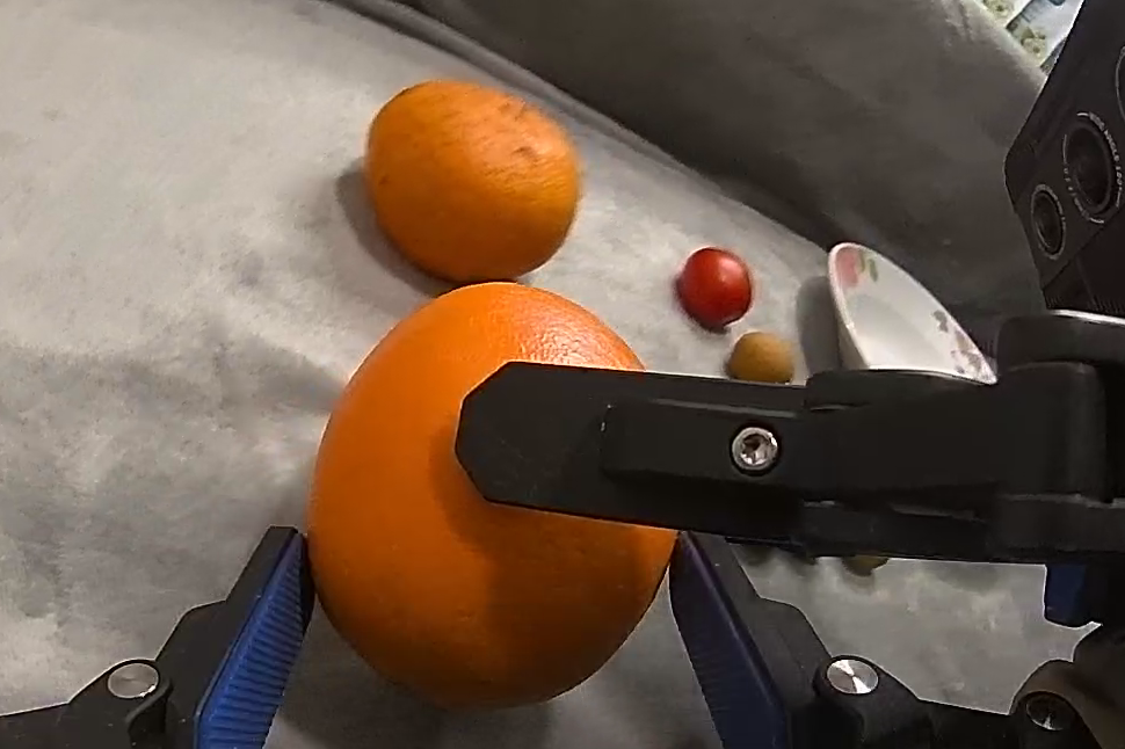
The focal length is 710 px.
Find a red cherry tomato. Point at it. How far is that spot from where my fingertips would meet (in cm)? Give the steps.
Where the fingertips would meet: at (492, 538), depth ≈ 13.1 cm
Red cherry tomato: at (716, 286), depth ≈ 28.2 cm
Ahead = object depth − fingertip depth = 28.2 − 13.1 = 15.1 cm
Right of the fingertips ≈ 9.2 cm
Down from the fingertips ≈ -6.2 cm
Distance = √(ahead² + right² + down²) = √(15.1² + 9.2² + (-6.2)²) = 18.7 cm
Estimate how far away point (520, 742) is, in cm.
14.2
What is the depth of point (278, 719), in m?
0.123
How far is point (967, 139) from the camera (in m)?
0.365
